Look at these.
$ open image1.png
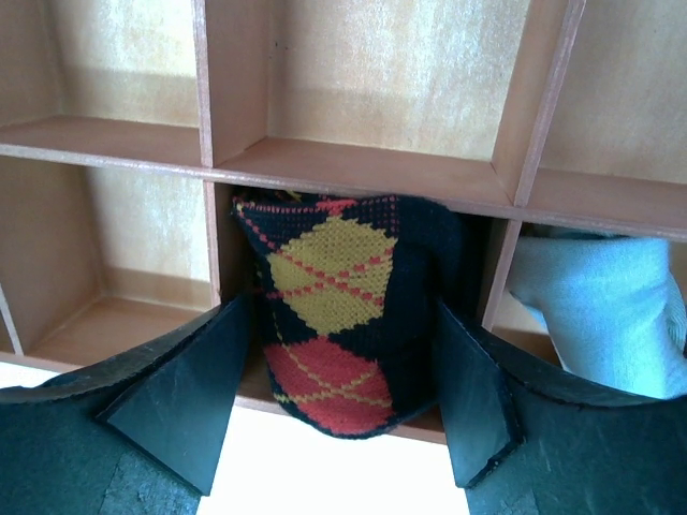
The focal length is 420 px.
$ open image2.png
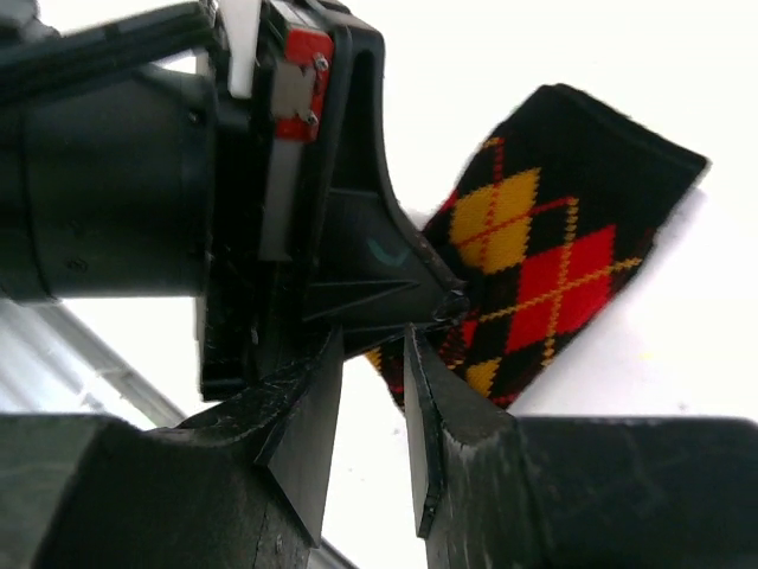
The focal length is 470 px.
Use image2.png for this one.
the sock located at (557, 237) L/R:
Right.
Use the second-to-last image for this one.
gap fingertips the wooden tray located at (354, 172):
5.0 cm.
